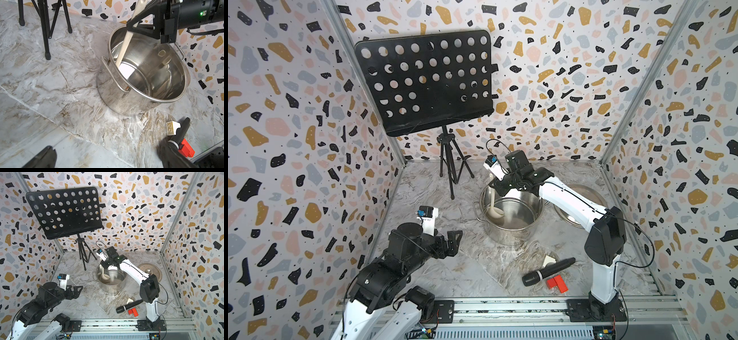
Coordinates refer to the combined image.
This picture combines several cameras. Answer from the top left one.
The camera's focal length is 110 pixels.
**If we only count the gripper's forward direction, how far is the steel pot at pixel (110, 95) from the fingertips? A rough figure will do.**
23 cm

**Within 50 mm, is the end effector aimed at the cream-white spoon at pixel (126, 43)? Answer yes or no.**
no

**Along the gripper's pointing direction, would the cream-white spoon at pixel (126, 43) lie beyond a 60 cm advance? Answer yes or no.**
no

